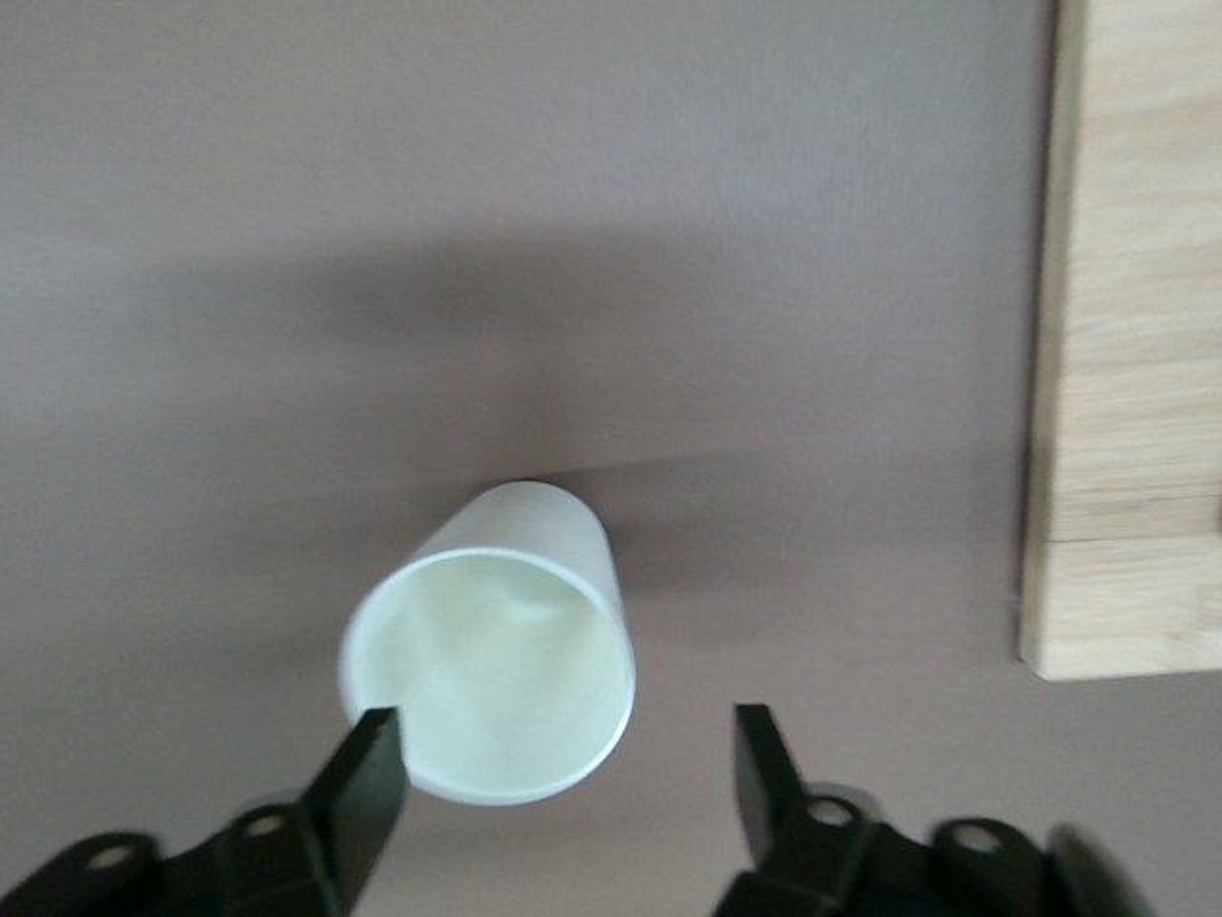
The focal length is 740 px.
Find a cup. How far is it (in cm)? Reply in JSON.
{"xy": [495, 669], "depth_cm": 22.7}
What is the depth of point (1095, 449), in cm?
23.2
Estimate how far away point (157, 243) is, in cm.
23.3
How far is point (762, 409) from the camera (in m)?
0.245
